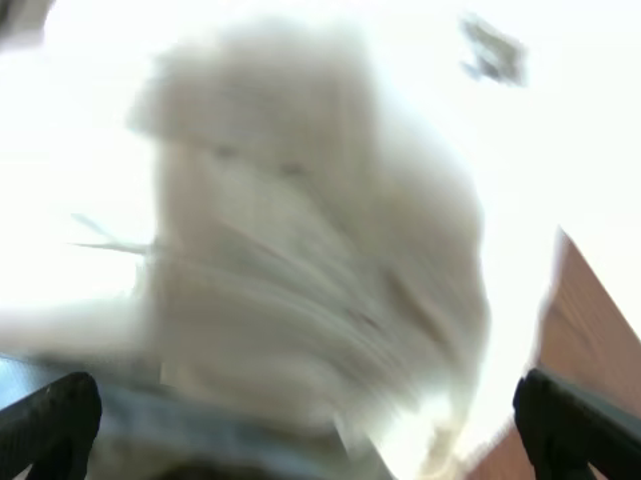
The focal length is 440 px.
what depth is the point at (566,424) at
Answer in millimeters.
79 millimeters

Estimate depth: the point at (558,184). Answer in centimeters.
39.9 centimeters

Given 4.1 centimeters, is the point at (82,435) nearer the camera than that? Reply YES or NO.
NO

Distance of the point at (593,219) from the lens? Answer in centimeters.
40.2 centimeters

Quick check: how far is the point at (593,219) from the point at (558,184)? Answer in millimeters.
46 millimeters

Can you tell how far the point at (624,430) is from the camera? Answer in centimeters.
6.9 centimeters

